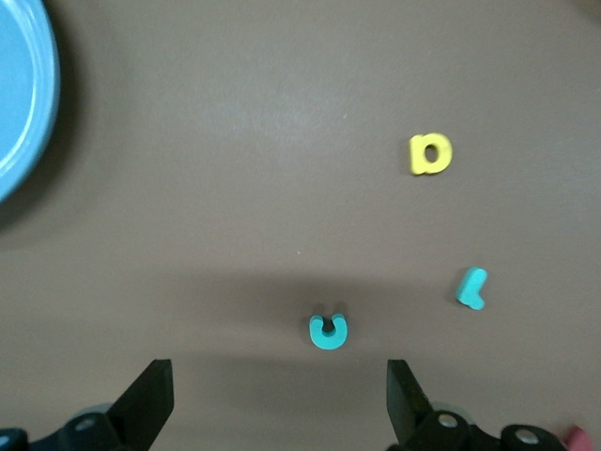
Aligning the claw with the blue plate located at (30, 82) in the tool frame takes 0.152 metres left and 0.145 metres up.
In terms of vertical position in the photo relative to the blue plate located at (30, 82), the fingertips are further down.
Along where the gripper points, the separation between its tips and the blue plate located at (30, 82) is 0.063 metres.
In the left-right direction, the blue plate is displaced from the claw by 0.152 metres left.
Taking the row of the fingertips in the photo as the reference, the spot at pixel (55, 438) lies below it.
